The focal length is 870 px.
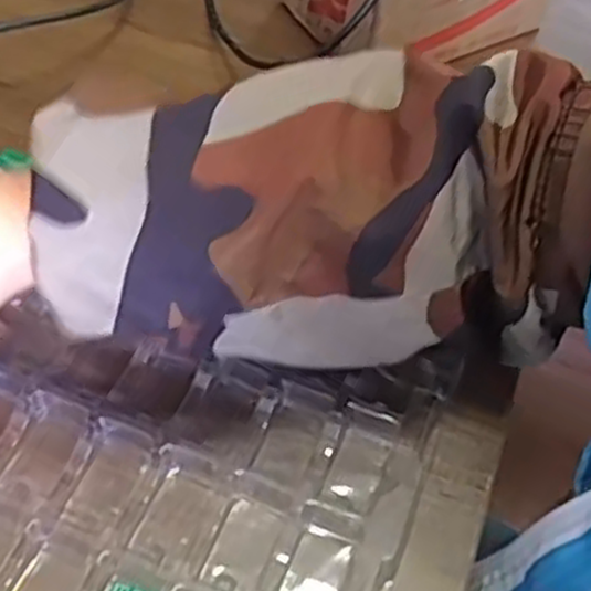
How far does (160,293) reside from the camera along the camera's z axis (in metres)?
0.31

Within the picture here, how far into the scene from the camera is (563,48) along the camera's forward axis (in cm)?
55.6

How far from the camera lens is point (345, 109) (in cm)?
31.4

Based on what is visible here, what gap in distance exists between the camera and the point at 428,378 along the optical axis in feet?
1.31

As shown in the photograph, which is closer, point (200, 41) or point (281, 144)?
point (281, 144)

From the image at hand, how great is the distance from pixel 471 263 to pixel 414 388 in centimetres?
7.6

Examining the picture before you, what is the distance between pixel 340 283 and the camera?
324 millimetres

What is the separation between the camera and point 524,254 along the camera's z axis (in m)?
0.33

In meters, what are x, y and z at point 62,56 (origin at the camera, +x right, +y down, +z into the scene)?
(-0.139, -0.142, 0.511)

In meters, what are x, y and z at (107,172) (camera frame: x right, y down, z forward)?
(-0.065, -0.043, 0.301)

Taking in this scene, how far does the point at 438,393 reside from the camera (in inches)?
15.57

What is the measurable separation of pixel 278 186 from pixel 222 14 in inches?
11.15

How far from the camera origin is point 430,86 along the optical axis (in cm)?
31.1

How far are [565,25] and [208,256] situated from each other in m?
0.37

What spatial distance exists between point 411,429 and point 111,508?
0.13 m

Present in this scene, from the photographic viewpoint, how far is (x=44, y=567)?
35.1 centimetres

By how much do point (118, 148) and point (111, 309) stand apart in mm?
56

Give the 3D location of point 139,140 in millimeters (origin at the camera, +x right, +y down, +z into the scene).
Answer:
(-55, -55, 305)

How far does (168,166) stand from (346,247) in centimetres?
6.9
